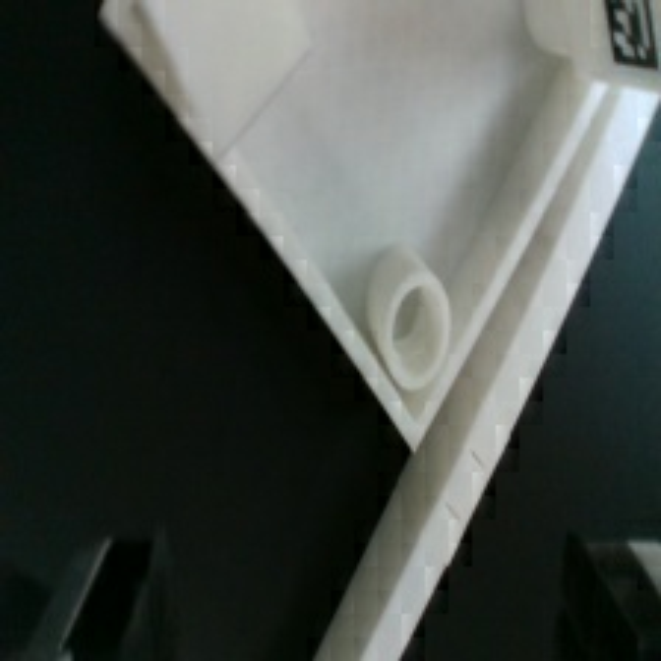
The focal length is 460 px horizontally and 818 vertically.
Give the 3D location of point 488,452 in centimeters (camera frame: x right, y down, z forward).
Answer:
(7.9, 3.7, 24.2)

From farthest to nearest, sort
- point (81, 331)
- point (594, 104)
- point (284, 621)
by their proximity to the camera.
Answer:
point (284, 621)
point (594, 104)
point (81, 331)

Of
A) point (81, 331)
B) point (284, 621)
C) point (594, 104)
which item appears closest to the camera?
point (81, 331)

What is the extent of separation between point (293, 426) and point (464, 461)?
8.9cm

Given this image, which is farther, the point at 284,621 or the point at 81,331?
the point at 284,621

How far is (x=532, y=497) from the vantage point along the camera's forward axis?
0.981 ft

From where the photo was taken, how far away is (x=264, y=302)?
0.730 ft

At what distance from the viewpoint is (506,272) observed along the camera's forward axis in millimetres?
224

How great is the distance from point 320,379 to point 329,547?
6.0cm

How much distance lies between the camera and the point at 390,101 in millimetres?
216

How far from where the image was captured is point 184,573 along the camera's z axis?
0.241 metres

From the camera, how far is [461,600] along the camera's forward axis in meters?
0.302

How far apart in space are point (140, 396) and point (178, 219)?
0.051 metres

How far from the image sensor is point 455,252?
240 mm

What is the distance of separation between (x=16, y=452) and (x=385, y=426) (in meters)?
0.176

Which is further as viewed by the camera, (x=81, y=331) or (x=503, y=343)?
(x=503, y=343)

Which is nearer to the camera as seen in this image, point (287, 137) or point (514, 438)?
point (287, 137)

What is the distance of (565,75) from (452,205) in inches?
2.68

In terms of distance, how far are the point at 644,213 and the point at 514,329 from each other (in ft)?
0.365

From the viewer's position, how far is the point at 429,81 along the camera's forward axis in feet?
0.716

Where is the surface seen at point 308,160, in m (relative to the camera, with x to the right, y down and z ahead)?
(-0.012, -0.042, 0.212)

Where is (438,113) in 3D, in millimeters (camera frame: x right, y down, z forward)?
(49, -57, 223)

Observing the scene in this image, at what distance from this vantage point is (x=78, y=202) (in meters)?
0.192
